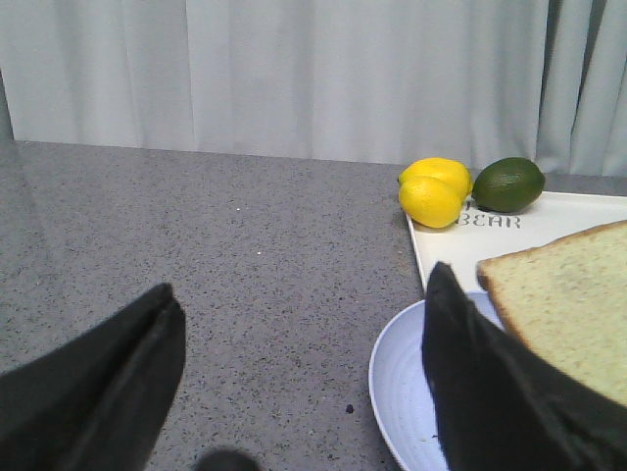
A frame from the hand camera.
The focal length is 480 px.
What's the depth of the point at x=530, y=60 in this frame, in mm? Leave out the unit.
669
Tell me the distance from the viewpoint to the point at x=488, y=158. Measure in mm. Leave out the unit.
755
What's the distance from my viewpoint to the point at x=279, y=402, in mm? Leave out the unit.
348
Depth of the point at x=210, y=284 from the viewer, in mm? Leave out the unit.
467
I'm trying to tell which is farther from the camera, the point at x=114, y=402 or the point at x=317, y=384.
point at x=317, y=384
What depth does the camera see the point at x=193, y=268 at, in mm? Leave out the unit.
489
